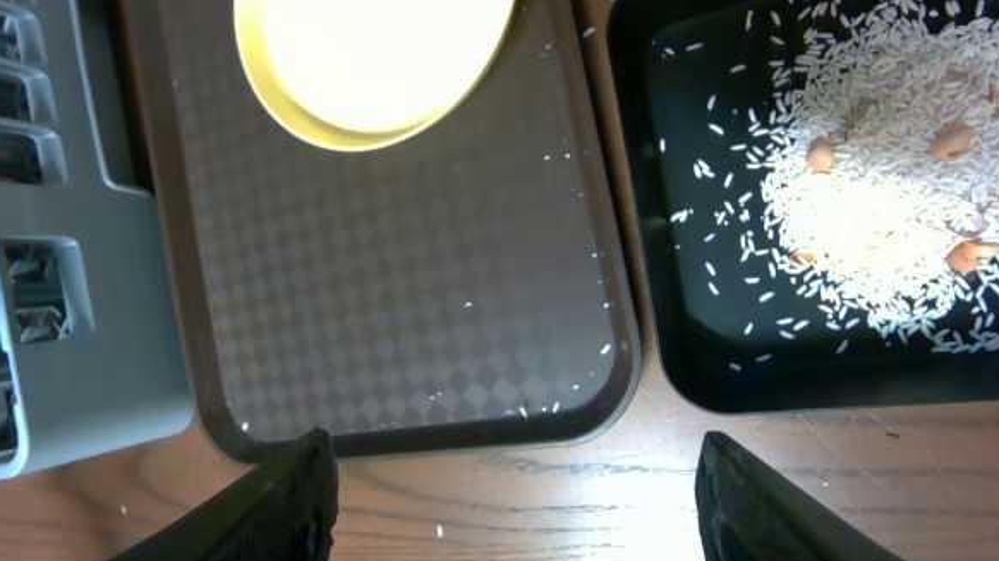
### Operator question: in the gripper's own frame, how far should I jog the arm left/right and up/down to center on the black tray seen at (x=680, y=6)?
Right: 0.075 meters and up: 0.078 meters.

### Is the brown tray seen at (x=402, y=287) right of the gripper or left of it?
Left.

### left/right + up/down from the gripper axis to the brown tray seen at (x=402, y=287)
Left: 0.063 meters and down: 0.068 meters.

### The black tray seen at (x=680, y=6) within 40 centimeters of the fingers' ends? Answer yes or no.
Yes.

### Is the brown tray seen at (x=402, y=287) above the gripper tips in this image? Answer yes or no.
Yes.

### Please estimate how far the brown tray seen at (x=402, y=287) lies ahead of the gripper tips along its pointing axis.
0.216 meters.

